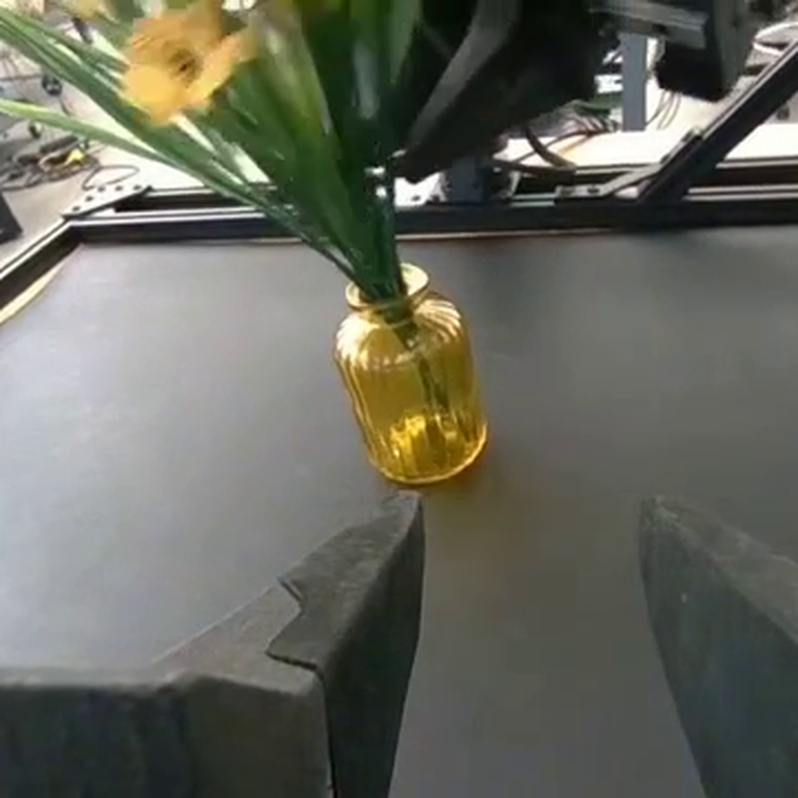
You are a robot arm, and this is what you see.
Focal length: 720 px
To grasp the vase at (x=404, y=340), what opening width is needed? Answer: 5.7 cm
